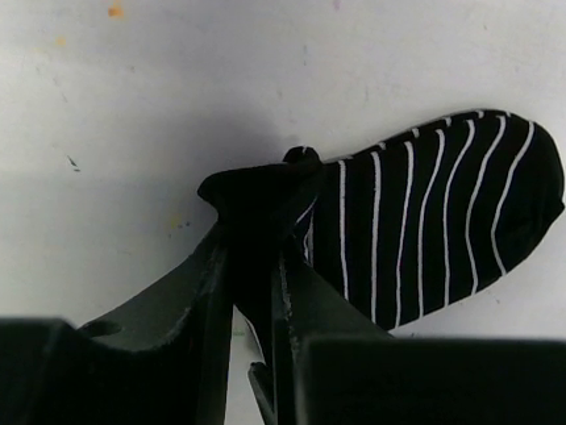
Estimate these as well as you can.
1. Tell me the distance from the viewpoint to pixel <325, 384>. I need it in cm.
3.3 centimeters
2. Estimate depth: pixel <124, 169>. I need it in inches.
5.2 inches
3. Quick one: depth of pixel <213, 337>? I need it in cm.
9.8 centimeters
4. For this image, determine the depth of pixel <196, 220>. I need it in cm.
14.9 centimeters
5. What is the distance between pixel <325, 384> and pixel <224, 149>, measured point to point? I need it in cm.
11.4 centimeters
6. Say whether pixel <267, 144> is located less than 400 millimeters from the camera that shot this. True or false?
true
